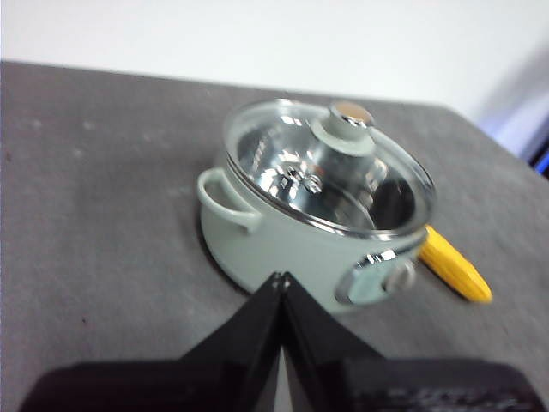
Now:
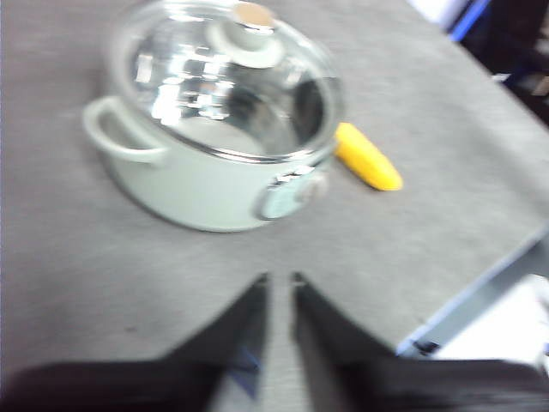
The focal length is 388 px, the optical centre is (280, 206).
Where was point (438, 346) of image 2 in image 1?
out of view
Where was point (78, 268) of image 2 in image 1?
[157, 326]
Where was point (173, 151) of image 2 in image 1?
[267, 218]
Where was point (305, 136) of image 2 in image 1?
[391, 226]
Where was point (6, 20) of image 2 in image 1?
[138, 119]
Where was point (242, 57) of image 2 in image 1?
[338, 145]
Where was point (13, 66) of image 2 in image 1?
[137, 152]
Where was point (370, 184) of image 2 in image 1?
[457, 291]
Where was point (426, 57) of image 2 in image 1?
[510, 182]
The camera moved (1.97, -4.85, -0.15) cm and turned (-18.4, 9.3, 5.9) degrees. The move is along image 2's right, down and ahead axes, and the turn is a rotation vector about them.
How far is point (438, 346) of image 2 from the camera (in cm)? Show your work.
In image 1: out of view, so can't triangulate
Estimated depth: about 45.8 cm
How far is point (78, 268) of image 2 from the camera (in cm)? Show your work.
In image 1: (157, 326)
Lens distortion: small
With the camera's turn undone = (157, 326) rotated by (18.4, -9.3, -5.9) degrees = (99, 216)
Parallax in y = 216 - 268 = -52 px
Pixels from centre = 216 - 206 = 10 px
Depth = (focal length * move down - pixels from centre * move ahead) / parallax = (388 * (-4.85) - 10 * (-0.15)) / (-52) = (-1881.8 - (-1.5)) / (-52) = -1880.3 / (-52) = 36.2 cm
